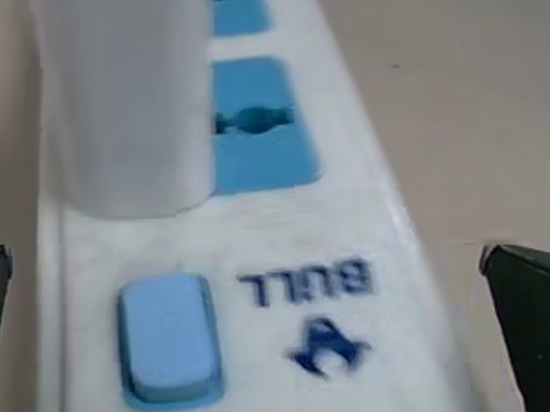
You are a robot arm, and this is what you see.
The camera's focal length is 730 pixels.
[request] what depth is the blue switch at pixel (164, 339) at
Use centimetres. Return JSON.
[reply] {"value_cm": 8.6}
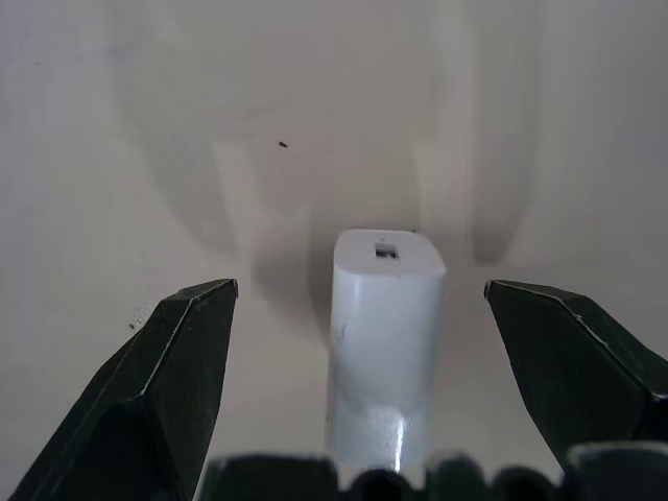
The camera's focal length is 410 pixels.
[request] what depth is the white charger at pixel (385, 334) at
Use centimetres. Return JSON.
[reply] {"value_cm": 8.7}
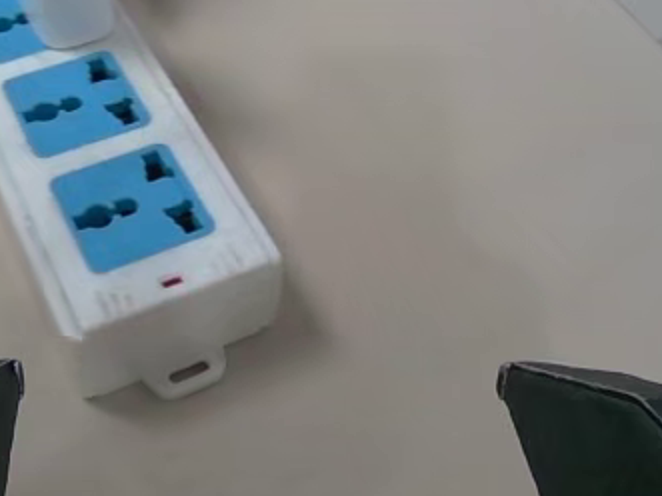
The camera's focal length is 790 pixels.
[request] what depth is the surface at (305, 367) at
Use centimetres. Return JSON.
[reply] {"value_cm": 21.7}
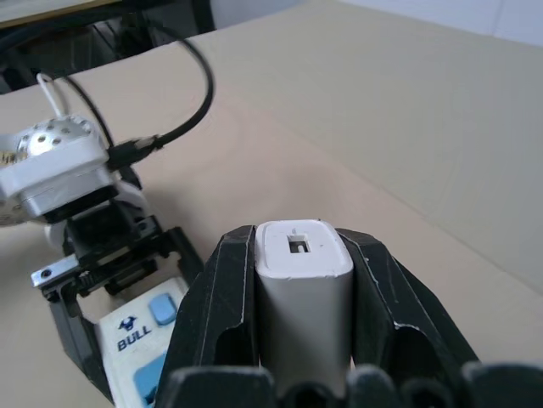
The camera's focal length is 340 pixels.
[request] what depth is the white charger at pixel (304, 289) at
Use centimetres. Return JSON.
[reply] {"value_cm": 7.0}
